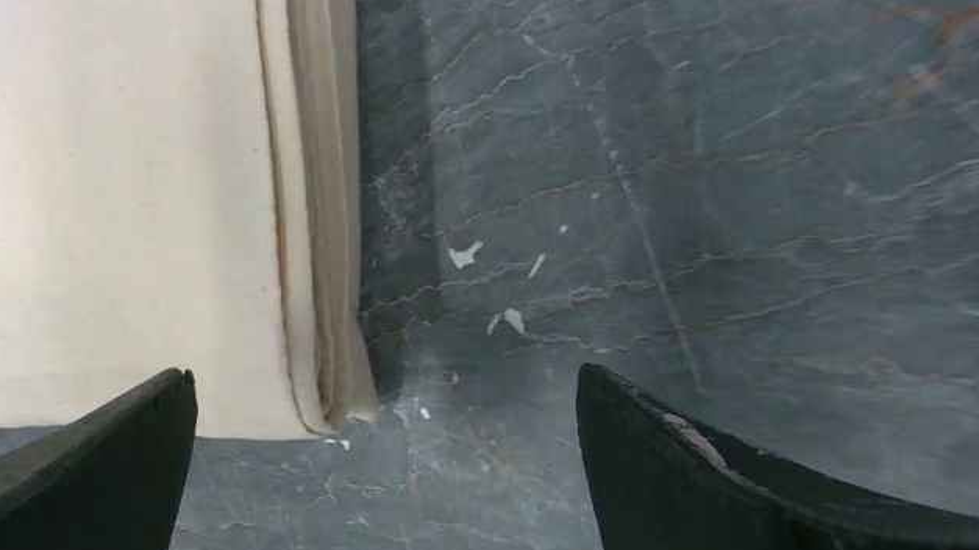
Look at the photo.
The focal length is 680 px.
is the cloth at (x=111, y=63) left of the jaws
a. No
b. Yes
b
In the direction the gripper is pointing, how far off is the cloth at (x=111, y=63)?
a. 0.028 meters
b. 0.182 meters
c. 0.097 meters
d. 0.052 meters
c
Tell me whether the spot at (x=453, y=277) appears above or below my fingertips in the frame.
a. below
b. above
b
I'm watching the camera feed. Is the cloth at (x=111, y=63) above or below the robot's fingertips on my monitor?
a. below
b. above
b
